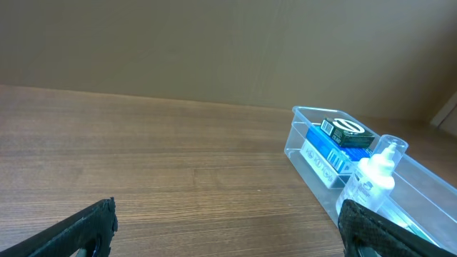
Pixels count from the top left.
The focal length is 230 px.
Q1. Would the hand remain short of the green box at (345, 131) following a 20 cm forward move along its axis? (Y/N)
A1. Y

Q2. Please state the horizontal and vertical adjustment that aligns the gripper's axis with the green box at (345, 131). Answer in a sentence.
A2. Go 19.7 cm right and 10.4 cm down.

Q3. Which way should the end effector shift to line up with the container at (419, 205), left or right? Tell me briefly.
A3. Easy: right.

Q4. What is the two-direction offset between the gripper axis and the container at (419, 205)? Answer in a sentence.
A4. It's 28.0 cm right and 17.8 cm down.

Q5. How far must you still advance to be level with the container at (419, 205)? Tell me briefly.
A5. Still 18.3 cm.

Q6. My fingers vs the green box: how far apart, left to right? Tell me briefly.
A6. Close to 19.7 cm right.

